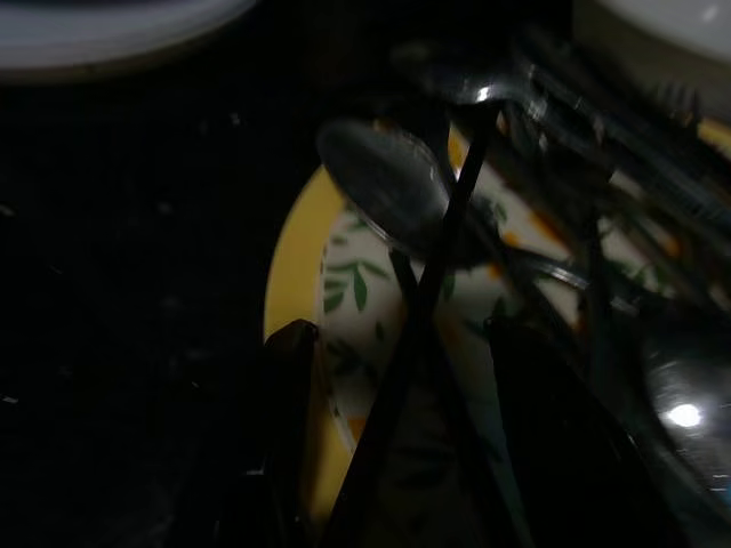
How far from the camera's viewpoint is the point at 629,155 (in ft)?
0.49

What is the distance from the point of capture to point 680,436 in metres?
0.10

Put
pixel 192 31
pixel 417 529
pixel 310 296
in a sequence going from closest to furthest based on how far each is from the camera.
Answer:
pixel 417 529, pixel 310 296, pixel 192 31

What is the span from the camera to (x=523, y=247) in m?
0.14

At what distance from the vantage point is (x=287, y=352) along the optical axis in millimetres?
91

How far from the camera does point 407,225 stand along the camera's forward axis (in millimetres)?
133

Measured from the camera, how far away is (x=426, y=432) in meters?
0.10

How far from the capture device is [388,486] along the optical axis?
9.6 cm

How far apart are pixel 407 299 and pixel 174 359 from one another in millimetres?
68

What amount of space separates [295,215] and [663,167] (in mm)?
116

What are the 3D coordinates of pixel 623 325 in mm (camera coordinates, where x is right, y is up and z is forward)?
(63, -13, 115)

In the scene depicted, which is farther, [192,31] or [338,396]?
[192,31]

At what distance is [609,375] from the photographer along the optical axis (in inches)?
4.16

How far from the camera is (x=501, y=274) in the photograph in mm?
130

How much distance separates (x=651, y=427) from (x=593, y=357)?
0.02 m

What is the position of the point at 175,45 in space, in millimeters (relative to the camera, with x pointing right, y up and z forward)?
(-91, 106, 216)

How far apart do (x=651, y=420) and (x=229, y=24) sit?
24.4 cm

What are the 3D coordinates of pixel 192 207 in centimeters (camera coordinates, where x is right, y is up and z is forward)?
(-6.3, 2.3, 16.6)

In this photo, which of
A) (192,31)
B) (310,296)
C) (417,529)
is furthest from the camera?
(192,31)

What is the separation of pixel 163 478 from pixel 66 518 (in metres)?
0.02

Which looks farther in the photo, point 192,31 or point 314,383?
point 192,31

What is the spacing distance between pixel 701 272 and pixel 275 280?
0.12 m
